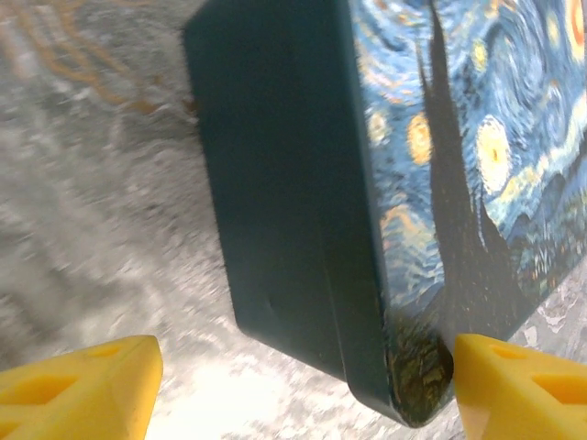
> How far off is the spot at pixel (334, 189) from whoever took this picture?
Roughly 78 mm from the viewpoint.
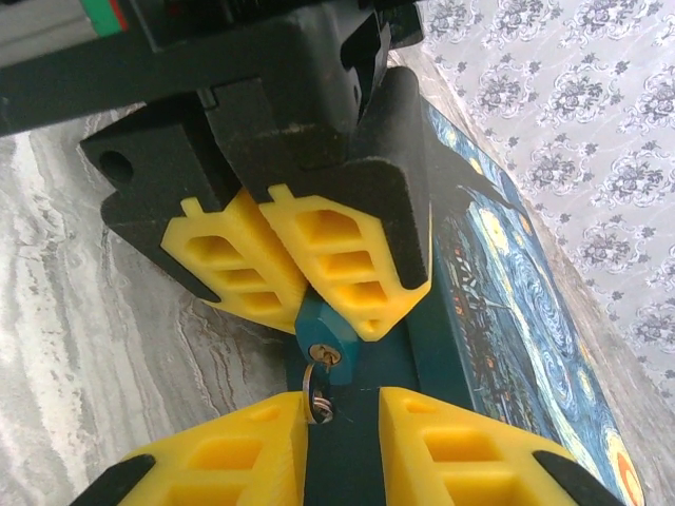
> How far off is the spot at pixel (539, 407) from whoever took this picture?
Roughly 129 mm from the viewpoint.
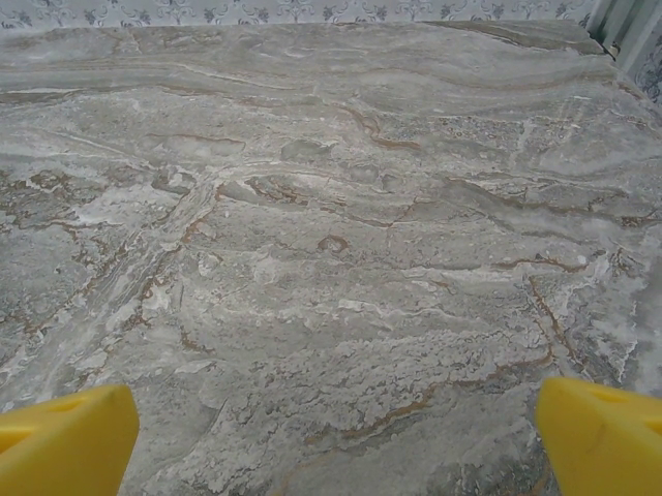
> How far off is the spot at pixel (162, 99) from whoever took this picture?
Roughly 292 mm from the viewpoint.
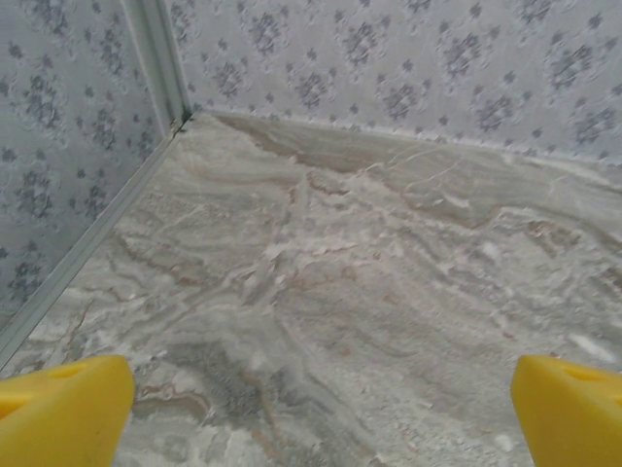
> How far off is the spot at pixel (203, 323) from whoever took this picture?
Roughly 307 mm from the viewpoint.
